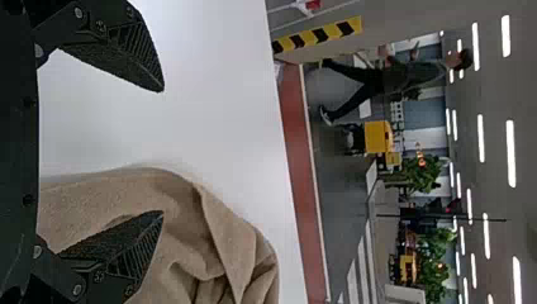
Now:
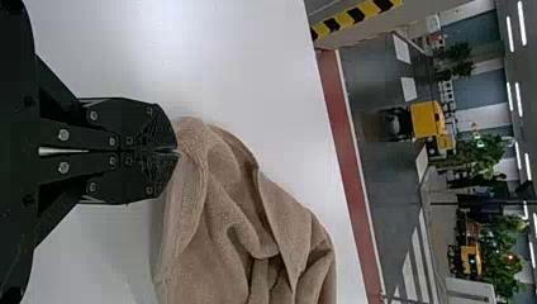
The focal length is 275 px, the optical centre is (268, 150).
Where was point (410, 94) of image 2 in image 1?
[365, 111]
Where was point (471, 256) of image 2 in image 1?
[408, 264]
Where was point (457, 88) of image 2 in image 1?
[406, 109]
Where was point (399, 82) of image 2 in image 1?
[356, 100]
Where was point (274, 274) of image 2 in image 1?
[219, 292]
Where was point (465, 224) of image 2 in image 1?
[405, 235]
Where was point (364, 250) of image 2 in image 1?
[312, 258]
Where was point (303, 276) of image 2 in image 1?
[247, 291]
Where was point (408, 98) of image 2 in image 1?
[363, 115]
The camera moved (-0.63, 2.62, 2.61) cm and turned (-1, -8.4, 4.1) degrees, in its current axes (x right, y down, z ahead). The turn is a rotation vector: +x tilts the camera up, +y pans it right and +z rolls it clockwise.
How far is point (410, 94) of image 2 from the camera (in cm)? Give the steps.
In image 1: (365, 111)
Lens distortion: small
Without the rotation = (365, 111) rotated by (1, 8.4, -4.1) degrees = (410, 95)
Disparity in y = 95 − 94 = 1 px, too small to triangulate
Depth ≈ 672.8 cm
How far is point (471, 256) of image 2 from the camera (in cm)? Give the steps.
In image 1: (408, 264)
Lens distortion: small
Without the rotation = (408, 264) rotated by (1, 8.4, -4.1) degrees = (471, 256)
Disparity in x = 471 − 471 = 0 px, too small to triangulate
Depth ≈ 724.4 cm
